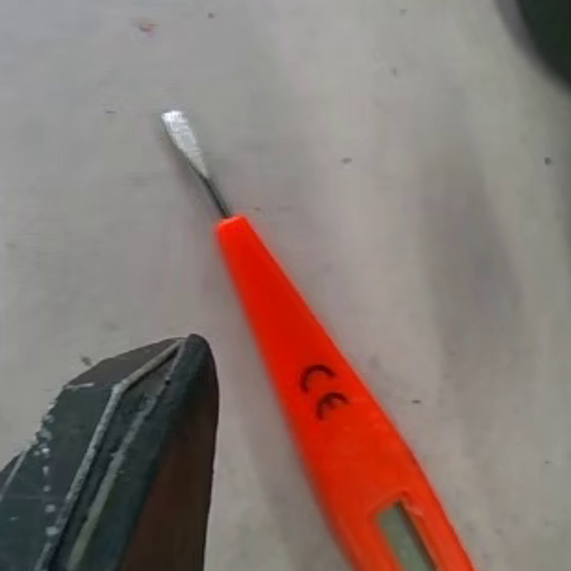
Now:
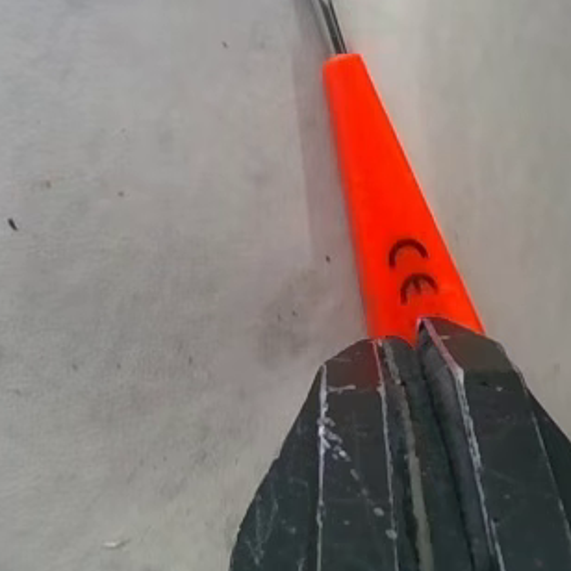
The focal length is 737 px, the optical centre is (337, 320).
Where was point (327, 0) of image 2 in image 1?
moved
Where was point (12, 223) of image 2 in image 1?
moved
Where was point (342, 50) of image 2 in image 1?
moved
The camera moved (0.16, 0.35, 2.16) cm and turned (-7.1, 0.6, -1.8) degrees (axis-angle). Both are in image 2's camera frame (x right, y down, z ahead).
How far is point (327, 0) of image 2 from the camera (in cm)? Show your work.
Same point in image 1: it moved, so can't triangulate
Estimated depth ≈ 10.6 cm
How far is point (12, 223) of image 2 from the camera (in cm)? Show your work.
Same point in image 1: it moved, so can't triangulate
Estimated depth ≈ 9.6 cm
